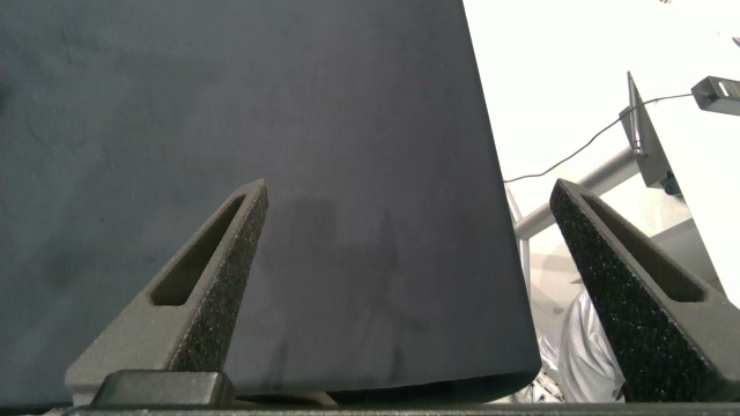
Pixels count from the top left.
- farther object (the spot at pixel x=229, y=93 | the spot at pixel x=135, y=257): the spot at pixel x=229, y=93
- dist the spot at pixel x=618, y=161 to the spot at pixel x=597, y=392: 0.46 metres
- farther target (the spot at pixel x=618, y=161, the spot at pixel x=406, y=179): the spot at pixel x=618, y=161
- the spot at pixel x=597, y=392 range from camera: 0.73 metres
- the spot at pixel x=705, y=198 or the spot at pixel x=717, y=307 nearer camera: the spot at pixel x=717, y=307
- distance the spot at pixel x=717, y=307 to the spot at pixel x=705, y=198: 0.64 metres
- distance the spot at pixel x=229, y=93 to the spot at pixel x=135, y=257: 0.20 metres
